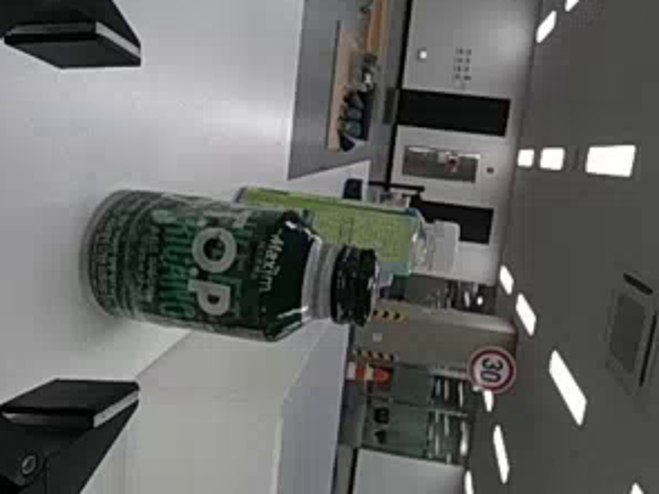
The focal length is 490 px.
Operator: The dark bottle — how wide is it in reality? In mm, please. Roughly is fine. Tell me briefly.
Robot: My estimate is 57 millimetres.
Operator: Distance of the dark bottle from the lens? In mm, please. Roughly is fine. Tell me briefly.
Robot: I'd estimate 211 millimetres.
